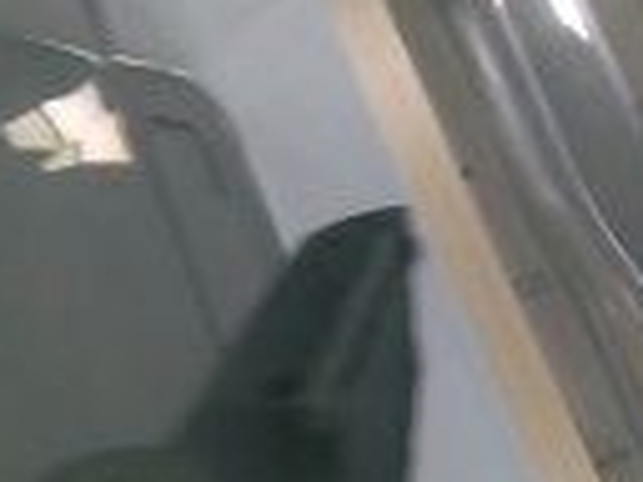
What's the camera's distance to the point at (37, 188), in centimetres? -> 26.2 cm
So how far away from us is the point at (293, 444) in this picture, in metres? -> 0.077 m
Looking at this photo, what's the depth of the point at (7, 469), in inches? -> 8.6 in
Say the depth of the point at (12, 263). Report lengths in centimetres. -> 24.5 cm
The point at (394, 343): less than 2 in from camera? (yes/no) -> no
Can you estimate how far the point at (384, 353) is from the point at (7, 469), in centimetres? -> 14.8 cm
